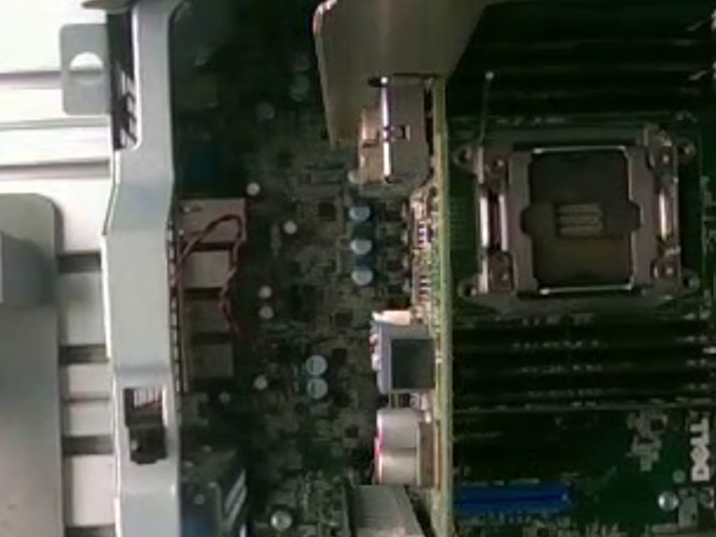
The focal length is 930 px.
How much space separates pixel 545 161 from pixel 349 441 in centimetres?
14.2

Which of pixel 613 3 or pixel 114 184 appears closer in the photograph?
pixel 114 184

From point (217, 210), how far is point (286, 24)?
0.289ft

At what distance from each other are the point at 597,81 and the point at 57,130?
0.755 ft

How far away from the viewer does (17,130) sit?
1.339 ft

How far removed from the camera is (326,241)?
389 mm

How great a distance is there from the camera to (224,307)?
14.36 inches

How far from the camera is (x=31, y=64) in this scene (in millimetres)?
411

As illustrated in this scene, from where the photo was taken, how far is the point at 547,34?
39.9cm

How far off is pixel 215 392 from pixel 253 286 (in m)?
0.05

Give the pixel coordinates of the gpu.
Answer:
(392, 20)

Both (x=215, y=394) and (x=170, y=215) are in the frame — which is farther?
(x=215, y=394)

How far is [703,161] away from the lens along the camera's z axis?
39.9 centimetres

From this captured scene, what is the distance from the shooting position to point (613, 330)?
1.274 ft

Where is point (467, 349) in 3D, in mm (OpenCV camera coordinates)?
(45, 34, 386)

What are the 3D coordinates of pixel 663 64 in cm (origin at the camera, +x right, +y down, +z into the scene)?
(12.7, -8.4, 39.8)

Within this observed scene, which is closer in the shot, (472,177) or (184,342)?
(184,342)

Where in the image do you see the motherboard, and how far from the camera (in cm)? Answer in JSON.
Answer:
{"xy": [663, 399], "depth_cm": 38.8}

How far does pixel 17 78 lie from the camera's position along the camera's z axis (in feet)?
1.35
